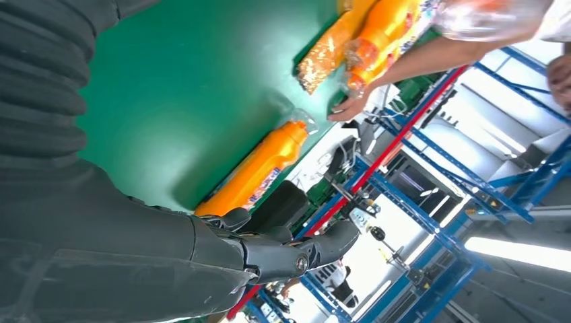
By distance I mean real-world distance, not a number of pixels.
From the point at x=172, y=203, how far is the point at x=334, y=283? 326.5 centimetres.
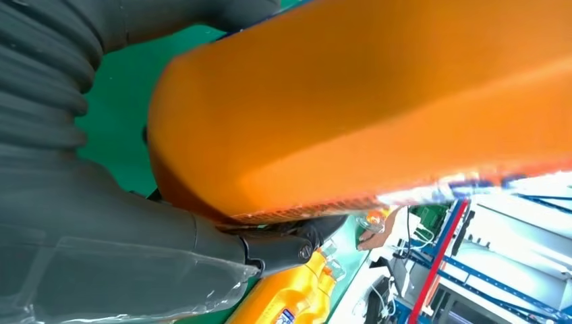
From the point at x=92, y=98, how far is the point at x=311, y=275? 34.3 centimetres.
